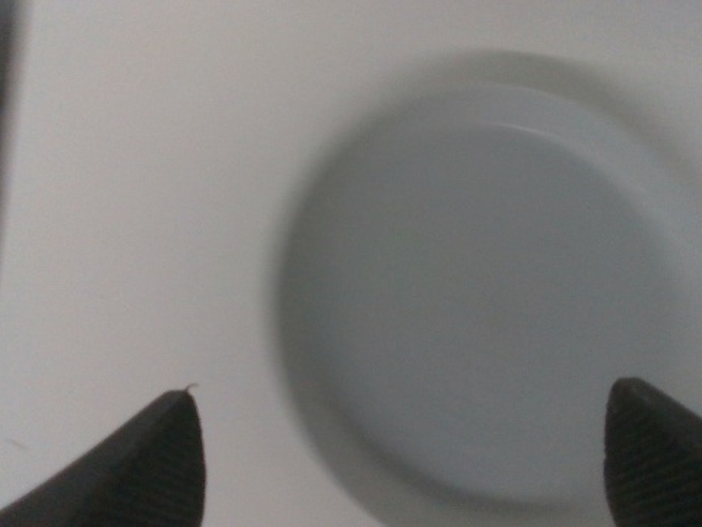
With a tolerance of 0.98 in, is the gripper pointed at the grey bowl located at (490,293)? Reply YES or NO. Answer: NO.
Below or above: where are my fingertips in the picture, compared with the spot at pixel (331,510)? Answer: Above.
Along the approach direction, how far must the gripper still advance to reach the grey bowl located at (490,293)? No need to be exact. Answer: Around 16 cm.
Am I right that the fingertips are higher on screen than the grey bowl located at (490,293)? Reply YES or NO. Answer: NO.
